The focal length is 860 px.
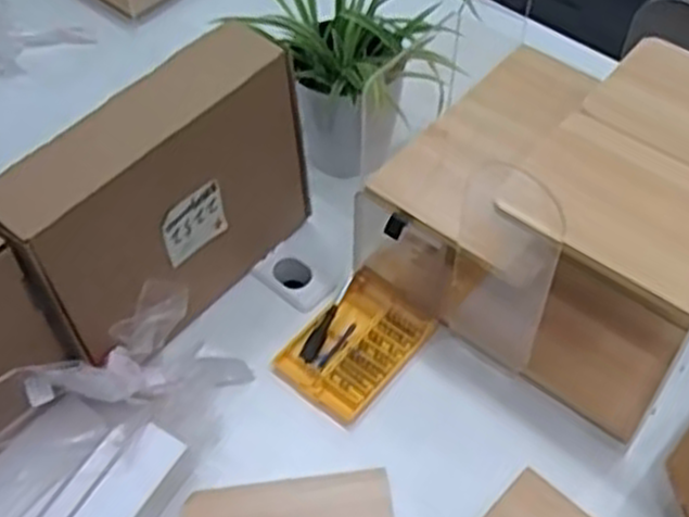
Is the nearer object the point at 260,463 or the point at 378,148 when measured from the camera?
the point at 260,463

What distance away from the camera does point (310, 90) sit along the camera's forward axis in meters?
0.973

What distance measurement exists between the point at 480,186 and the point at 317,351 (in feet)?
0.928

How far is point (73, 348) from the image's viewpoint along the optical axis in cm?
82.5

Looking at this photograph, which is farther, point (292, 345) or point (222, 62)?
point (292, 345)

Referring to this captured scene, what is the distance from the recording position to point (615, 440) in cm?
87.4

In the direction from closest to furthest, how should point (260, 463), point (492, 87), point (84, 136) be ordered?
point (84, 136) → point (260, 463) → point (492, 87)

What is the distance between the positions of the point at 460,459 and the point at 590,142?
341 mm

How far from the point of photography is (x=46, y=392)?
79.5 centimetres

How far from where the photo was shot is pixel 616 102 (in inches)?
32.40

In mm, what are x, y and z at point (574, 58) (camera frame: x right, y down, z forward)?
(284, -247, 1044)

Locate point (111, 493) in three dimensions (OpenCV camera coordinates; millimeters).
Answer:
(-216, 217, 805)

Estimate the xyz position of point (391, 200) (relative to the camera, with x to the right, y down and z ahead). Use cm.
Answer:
(4.8, -6.0, 88.3)

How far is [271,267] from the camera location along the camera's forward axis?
1.034 meters

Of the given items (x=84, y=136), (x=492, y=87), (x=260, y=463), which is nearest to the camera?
(x=84, y=136)

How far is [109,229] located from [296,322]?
0.932 ft

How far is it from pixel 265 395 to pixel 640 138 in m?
0.462

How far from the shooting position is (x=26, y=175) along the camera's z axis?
0.749 meters

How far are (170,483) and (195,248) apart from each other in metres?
0.238

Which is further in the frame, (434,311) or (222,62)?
(434,311)

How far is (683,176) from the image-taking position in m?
0.823

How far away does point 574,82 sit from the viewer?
0.972m

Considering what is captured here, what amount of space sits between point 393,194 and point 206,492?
348 mm
